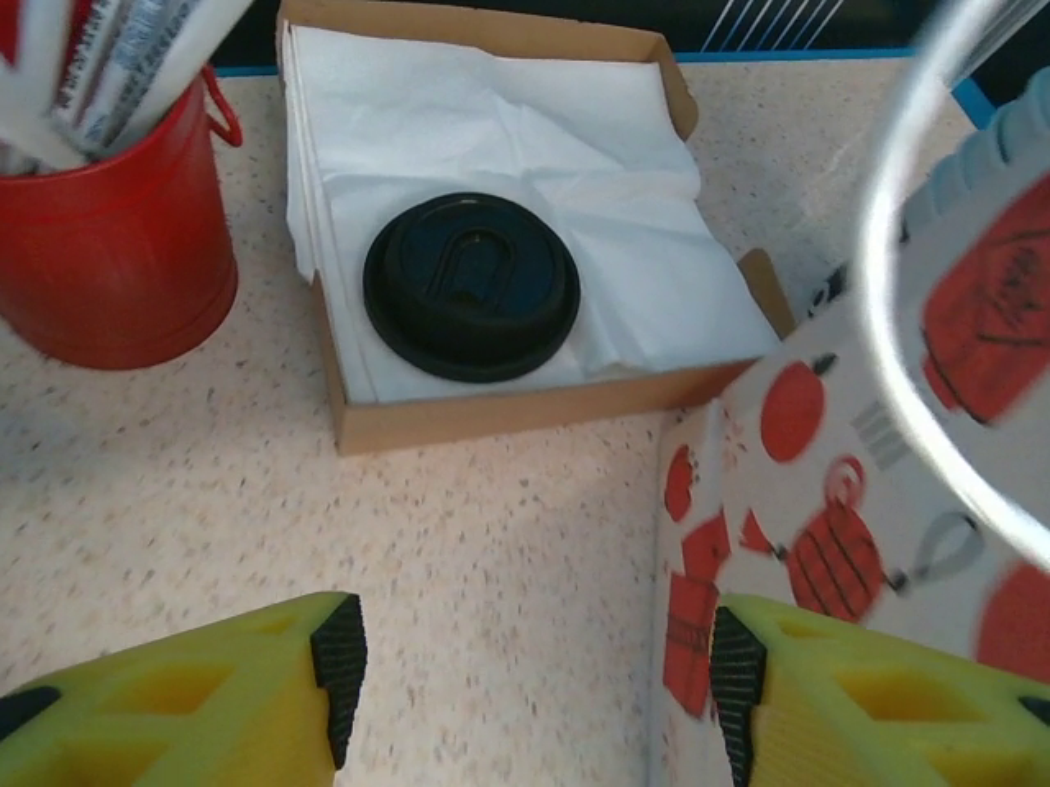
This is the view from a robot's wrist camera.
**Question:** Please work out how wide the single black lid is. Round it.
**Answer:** approximately 9 cm

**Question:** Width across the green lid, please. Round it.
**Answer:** can't see any green lid

